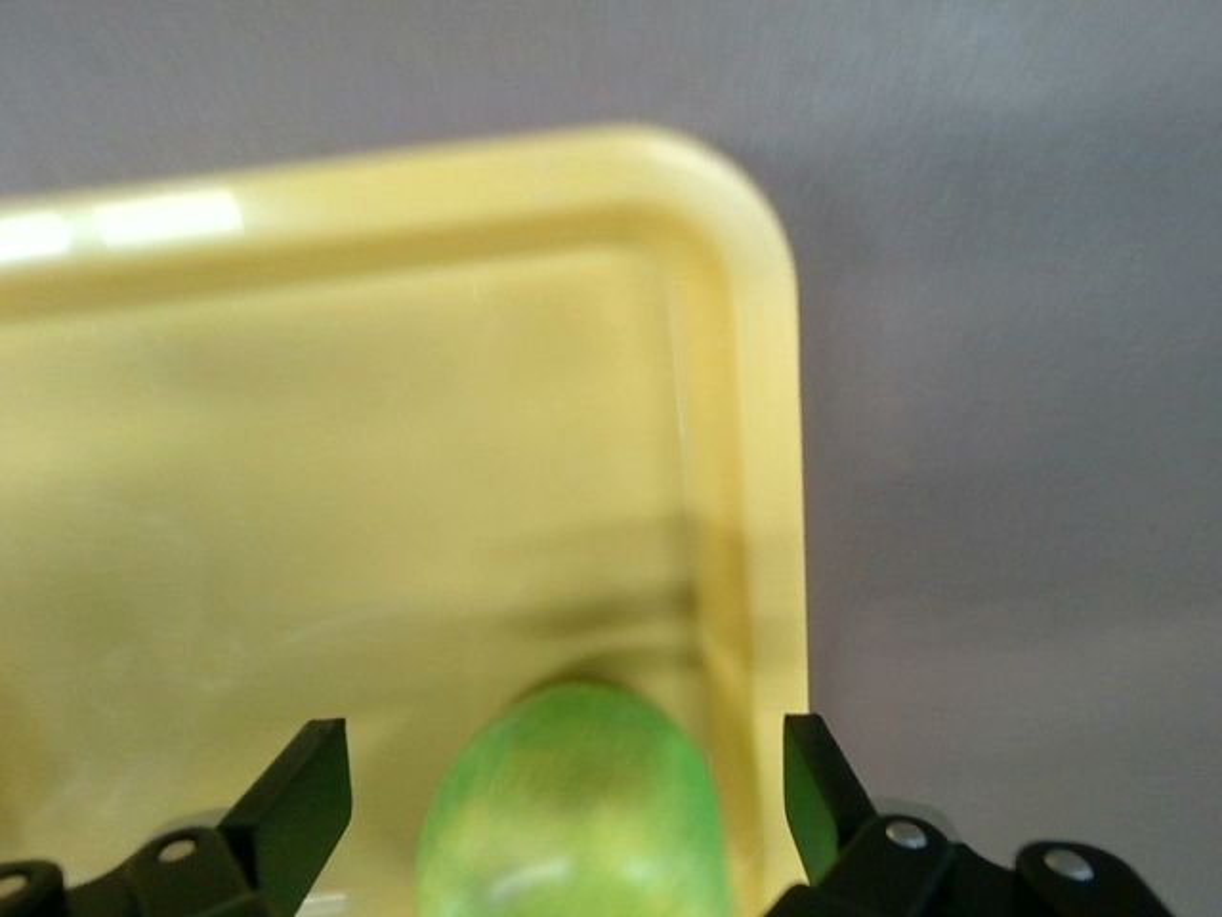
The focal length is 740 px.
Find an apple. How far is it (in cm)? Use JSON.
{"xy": [575, 812], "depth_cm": 15.8}
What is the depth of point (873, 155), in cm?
17.5
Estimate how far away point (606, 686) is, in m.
0.213
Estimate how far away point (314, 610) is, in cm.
20.6
